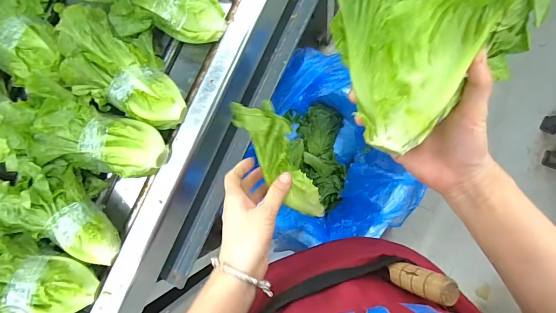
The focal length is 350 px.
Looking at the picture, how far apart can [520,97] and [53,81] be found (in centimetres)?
139.2

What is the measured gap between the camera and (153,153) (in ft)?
1.582

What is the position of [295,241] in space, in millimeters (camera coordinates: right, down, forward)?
(50, 241, 983)

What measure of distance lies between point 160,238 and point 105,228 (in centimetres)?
8.5

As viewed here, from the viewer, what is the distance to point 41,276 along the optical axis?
0.476 m

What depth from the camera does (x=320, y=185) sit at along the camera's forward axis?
1.146 meters

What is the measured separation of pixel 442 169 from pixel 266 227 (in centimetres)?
16.6

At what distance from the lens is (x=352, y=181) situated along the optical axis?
1005mm

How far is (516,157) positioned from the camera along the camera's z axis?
4.035 feet

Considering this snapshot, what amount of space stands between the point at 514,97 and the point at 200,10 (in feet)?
3.938

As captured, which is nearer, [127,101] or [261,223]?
[261,223]

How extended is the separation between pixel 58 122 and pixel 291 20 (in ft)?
1.584

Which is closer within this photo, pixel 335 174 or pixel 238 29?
pixel 238 29

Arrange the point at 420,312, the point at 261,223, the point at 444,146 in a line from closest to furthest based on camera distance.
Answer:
the point at 420,312 → the point at 444,146 → the point at 261,223

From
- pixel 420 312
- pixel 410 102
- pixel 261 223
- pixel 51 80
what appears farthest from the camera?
pixel 51 80

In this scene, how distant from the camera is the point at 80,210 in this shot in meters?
0.493

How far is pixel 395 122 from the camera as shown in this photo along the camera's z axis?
0.263 meters

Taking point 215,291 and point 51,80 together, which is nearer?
point 215,291

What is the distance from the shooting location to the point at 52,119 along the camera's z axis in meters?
0.465

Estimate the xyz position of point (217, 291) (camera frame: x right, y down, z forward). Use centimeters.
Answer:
(-5.4, 12.1, 31.1)

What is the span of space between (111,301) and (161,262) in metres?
0.107

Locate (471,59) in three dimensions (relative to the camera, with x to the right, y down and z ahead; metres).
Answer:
(0.138, -0.069, 0.248)

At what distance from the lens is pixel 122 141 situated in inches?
18.72
